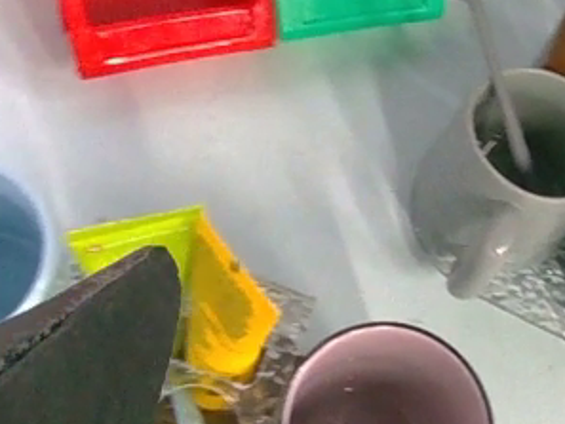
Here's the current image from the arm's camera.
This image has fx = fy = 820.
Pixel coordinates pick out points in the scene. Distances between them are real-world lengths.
The vector from the point at (x=73, y=99) to the point at (x=333, y=394) has a length of 24.7 cm.
The vector from the point at (x=183, y=350) to the point at (x=423, y=145) has a length of 24.6 cm.
The vector from the point at (x=208, y=402) to the point at (x=175, y=162) has a length of 19.9 cm.
Ranking the point at (x=73, y=99) and the point at (x=183, y=350) by depth, the farther comes out as the point at (x=73, y=99).
Looking through the camera, the point at (x=333, y=394) is about 40.3 cm away.
Along the camera's viewing axis, the point at (x=423, y=145) is 53.9 cm out.
The distance between the lens and the point at (x=208, y=402) is 34.5 cm.
